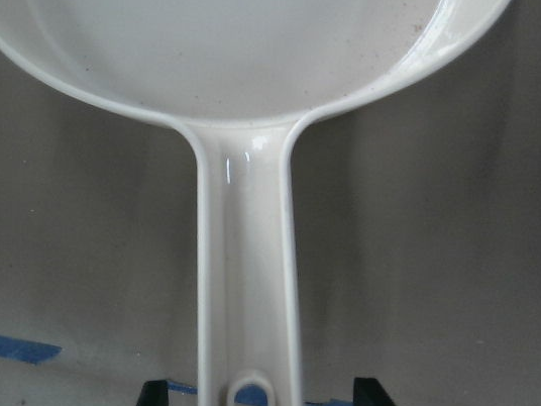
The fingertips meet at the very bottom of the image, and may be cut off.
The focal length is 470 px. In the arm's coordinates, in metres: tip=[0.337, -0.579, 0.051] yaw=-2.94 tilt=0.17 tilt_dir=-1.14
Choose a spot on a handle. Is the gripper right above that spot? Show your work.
Handle: at (247, 314)
Spot straight below the gripper: (258, 403)
Gap right in the picture ≈ -0.003 m
Gap up in the picture ≈ 0.033 m
Picture right, in the arm's axes = (cos(yaw), sin(yaw)) = (cos(-2.94), sin(-2.94)) = (-0.980, -0.200)
Picture up, in the arm's axes = (-sin(yaw), cos(yaw)) = (0.200, -0.980)
Move = gap right * picture right + gap up * picture up = -0.003 * (-0.980, -0.200) + 0.033 * (0.200, -0.980) = (0.010, -0.032) m
Target = tip + move = (0.337, -0.579) + (0.010, -0.032) = (0.347, -0.611) m
Length of the move = sqrt(0.010^2 + (-0.032)^2) = 0.034 m
Lined up (within 0.02 m)? 0.034 >= 0.02, so no
